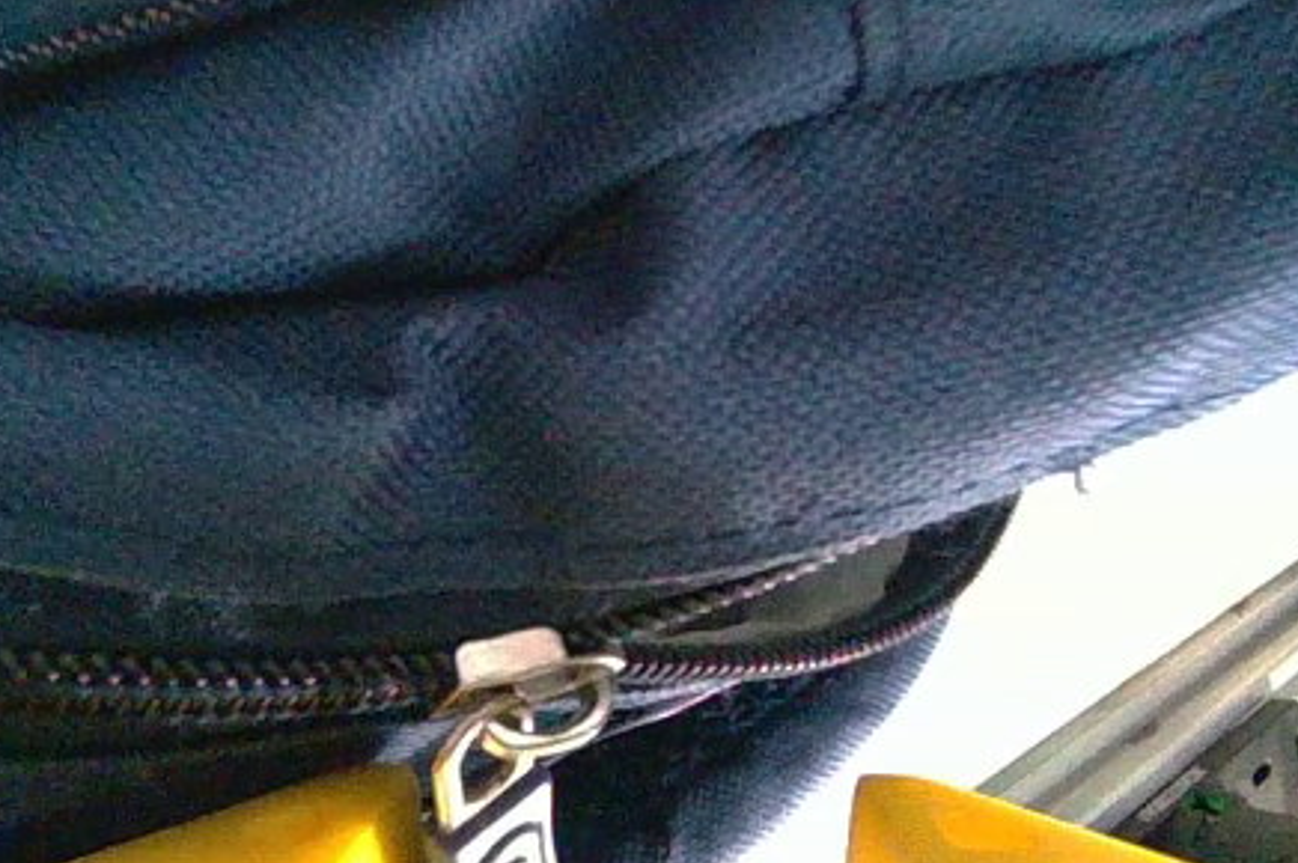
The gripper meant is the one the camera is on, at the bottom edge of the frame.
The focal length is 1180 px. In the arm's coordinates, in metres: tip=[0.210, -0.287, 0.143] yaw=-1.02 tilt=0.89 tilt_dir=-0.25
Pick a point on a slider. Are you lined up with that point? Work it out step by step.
Slider: pixel (522, 706)
Spot straight below the gripper: (110, 674)
Error right in the picture: about -0.013 m, ignoring height (the point only appears right of the landing spot because of the viewpoint)
Error up in the picture: about 0.011 m, ignoring height (the point only appears below the landing spot because of the viewpoint)
Picture right, in the arm's axes = (cos(yaw), sin(yaw)) = (cos(-1.02), sin(-1.02)) = (0.523, -0.852)
Picture up, in the arm's axes = (-sin(yaw), cos(yaw)) = (0.852, 0.523)
Move = error right * picture right + error up * picture up = -0.013 * (0.523, -0.852) + 0.011 * (0.852, 0.523) = (0.003, 0.017) m
Goal = tip + move = (0.210, -0.287) + (0.003, 0.017) = (0.213, -0.270) m
Distance to move = sqrt(0.003^2 + 0.017^2) = 0.017 m
Lined up (within 0.02 m)? 0.017 < 0.02, so yes
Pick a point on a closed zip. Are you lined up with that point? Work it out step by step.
Closed zip: pixel (52, 677)
Spot straight below the gripper: (110, 674)
Error right in the picture: about -0.043 m
Error up in the picture: about 0.015 m
Picture right, in the arm's axes = (cos(yaw), sin(yaw)) = (cos(-1.02), sin(-1.02)) = (0.523, -0.852)
Picture up, in the arm's axes = (-sin(yaw), cos(yaw)) = (0.852, 0.523)
Move = error right * picture right + error up * picture up = -0.043 * (0.523, -0.852) + 0.015 * (0.852, 0.523) = (-0.010, 0.044) m
Goal = tip + move = (0.210, -0.287) + (-0.010, 0.044) = (0.200, -0.243) m
Distance to move = sqrt((-0.010)^2 + 0.044^2) = 0.045 m
Lined up (within 0.02 m)? 0.045 >= 0.02, so no
